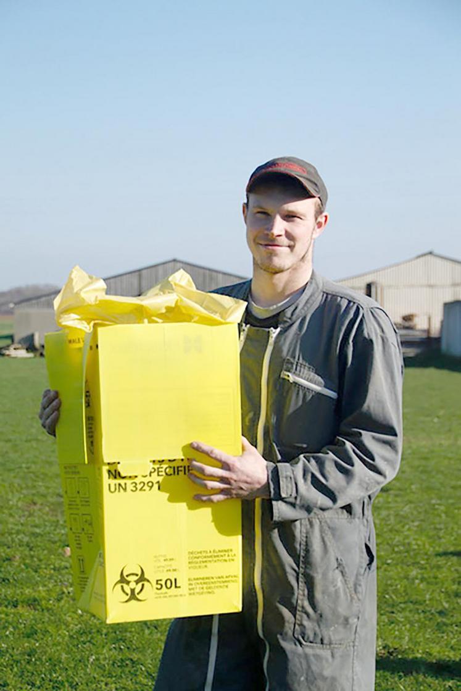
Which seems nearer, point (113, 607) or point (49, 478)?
point (113, 607)

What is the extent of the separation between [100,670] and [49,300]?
53.4 metres

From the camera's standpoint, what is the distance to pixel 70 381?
2625mm

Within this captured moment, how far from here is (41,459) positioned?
11.1m

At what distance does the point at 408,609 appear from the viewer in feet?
18.2

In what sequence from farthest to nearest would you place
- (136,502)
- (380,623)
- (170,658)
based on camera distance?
1. (380,623)
2. (170,658)
3. (136,502)

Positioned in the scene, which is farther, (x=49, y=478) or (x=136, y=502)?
(x=49, y=478)

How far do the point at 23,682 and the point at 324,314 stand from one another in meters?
2.92

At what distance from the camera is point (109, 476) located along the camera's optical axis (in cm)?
240

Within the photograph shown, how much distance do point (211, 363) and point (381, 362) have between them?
53 centimetres

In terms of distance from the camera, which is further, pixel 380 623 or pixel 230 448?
pixel 380 623

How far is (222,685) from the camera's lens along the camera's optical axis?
108 inches

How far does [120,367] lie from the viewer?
2385 millimetres

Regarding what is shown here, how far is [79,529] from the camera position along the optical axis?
2.72 metres

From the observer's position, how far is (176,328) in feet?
7.95

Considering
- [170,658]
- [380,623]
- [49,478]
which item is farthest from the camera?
[49,478]

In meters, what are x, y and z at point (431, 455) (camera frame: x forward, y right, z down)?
(11.68, 2.78, 1.52)

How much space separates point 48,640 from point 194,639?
8.18 feet

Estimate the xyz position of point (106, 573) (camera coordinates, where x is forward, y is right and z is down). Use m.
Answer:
(2.41, -0.35, 0.65)

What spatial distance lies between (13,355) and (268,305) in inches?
1624

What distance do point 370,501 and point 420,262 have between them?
54.3 m

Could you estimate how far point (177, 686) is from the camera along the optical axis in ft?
9.20

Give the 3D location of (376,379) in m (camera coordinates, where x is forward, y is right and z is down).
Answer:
(2.55, 0.44, 0.10)
